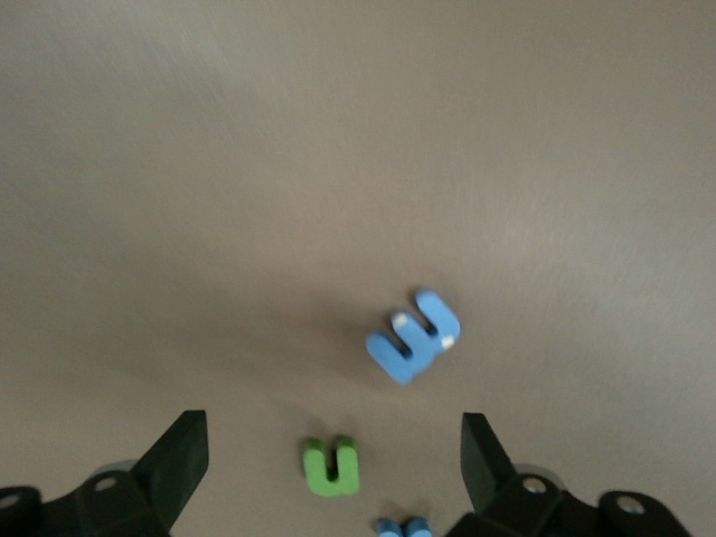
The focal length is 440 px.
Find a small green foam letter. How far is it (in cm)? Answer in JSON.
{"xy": [329, 480], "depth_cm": 19.2}
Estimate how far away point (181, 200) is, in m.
0.17
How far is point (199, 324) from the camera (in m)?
0.18
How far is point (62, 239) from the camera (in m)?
0.17
